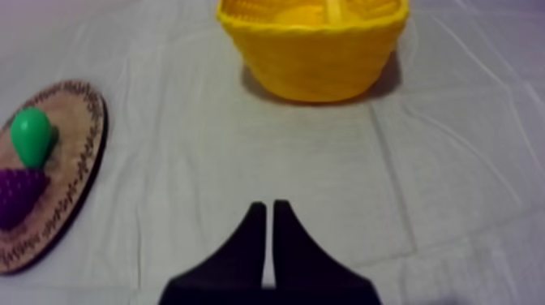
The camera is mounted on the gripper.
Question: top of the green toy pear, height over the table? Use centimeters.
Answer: about 5.8 centimeters

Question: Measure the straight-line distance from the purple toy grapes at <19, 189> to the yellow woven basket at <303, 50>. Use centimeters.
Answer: about 35.7 centimeters

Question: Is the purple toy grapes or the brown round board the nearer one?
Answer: the purple toy grapes

